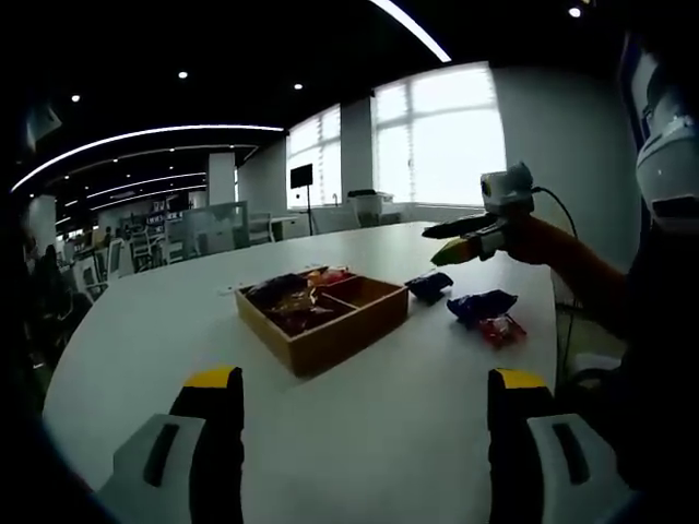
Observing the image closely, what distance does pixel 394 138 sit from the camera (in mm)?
2610

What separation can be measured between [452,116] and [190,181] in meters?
6.451

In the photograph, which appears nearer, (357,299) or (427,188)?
(357,299)

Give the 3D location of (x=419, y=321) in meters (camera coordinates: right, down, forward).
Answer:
(0.088, 0.084, 0.331)

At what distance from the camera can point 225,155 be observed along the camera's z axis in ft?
14.511

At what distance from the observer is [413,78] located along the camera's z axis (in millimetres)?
2138

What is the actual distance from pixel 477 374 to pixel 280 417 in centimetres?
20.3

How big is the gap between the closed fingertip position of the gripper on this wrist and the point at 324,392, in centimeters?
10.9

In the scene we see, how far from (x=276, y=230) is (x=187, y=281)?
9.982 feet

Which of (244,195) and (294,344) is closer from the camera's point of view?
(294,344)

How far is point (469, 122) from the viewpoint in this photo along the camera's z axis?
1.924m

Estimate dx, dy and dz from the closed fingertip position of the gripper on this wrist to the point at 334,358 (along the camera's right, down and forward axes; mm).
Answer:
(-29, 58, 127)

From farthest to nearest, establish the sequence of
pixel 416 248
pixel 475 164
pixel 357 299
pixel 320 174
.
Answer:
1. pixel 320 174
2. pixel 475 164
3. pixel 416 248
4. pixel 357 299

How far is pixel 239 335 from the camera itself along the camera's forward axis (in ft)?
0.949

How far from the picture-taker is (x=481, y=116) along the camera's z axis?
1.800 metres

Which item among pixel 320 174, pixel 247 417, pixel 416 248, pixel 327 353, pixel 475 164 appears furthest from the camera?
pixel 320 174

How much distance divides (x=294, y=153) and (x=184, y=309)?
4.541 m

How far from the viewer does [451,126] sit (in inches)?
81.64

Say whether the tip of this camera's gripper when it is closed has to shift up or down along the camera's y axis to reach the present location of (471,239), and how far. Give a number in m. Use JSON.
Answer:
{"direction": "up", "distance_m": 0.081}

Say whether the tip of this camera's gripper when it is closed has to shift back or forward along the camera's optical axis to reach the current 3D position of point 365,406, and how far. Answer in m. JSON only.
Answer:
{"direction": "forward", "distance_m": 0.055}

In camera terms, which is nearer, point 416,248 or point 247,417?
point 247,417

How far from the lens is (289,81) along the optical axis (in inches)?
96.68

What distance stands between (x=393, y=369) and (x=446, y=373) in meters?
0.058

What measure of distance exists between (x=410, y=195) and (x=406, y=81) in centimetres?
160.9

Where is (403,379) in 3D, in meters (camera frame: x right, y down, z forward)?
(0.043, 0.117, 0.213)

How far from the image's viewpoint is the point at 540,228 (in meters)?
0.254

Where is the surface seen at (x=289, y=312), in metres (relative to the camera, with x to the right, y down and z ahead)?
(-0.084, 0.055, 0.257)
